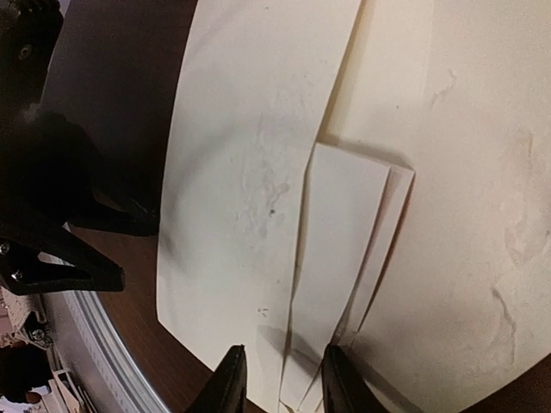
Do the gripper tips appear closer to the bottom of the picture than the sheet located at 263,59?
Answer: yes
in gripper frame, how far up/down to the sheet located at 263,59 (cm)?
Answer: up by 9.7 cm
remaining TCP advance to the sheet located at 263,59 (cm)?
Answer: 5.2 cm
